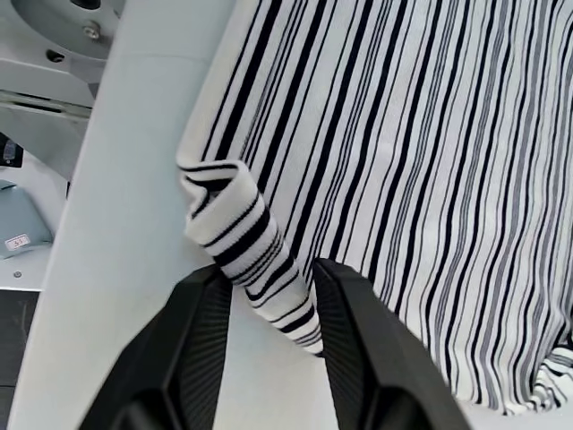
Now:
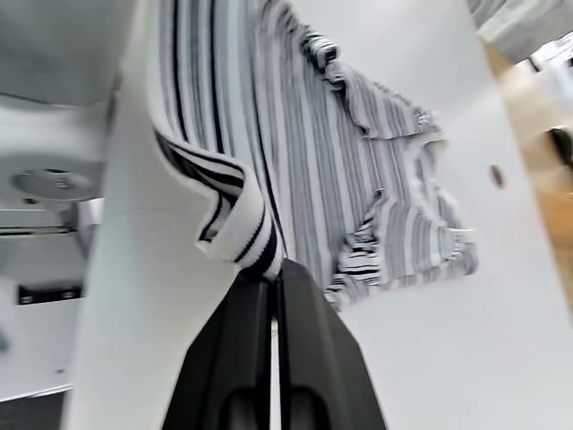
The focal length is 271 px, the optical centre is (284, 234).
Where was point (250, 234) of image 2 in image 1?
moved
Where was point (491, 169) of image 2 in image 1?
out of view
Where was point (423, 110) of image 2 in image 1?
out of view
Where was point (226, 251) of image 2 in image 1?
moved
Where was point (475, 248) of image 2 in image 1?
out of view
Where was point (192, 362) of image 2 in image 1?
on the gripper
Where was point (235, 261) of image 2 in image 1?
on the gripper
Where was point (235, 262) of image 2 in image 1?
on the gripper
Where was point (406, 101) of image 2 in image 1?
out of view
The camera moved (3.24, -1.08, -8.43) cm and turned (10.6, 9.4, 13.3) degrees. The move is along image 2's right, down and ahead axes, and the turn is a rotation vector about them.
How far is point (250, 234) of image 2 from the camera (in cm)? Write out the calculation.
Same point in image 1: it moved, so can't triangulate
Depth ≈ 7.7 cm
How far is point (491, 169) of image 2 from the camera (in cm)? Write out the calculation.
Same point in image 1: out of view, so can't triangulate
Depth ≈ 43.8 cm
